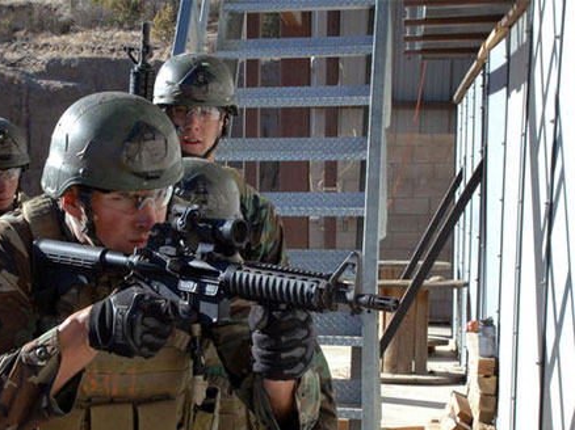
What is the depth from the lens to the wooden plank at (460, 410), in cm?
691.4
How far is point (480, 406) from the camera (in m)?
6.438
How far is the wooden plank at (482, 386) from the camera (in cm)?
637.9
